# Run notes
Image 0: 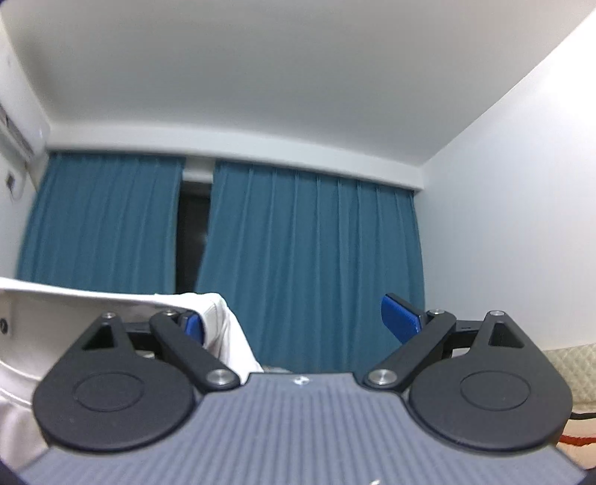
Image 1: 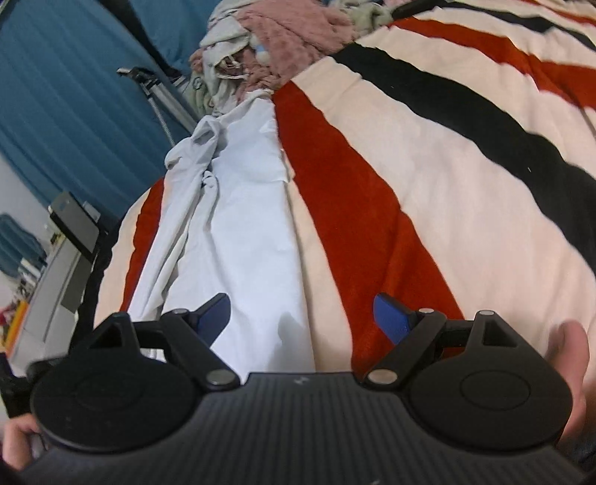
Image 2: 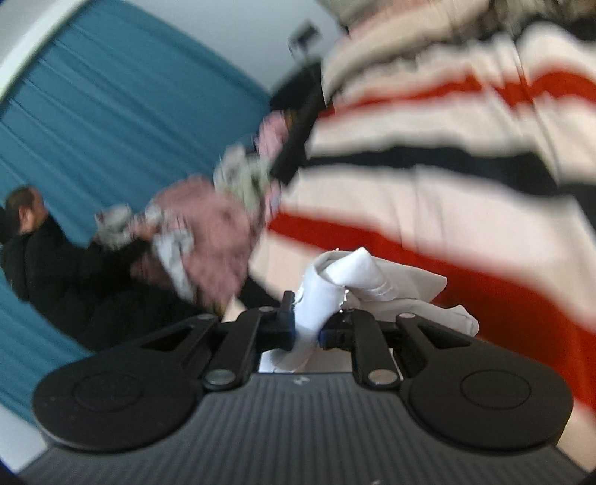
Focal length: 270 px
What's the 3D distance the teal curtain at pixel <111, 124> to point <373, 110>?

156 centimeters

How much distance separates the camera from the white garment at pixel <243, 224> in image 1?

33 centimeters

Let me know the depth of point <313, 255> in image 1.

27 centimeters

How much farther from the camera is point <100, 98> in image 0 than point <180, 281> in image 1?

99 centimeters

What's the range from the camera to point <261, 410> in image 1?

5 centimeters

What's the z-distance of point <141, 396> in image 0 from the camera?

4 centimeters

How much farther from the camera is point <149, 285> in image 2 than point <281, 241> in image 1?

72 centimeters

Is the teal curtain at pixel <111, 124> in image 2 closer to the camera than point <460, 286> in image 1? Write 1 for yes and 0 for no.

0

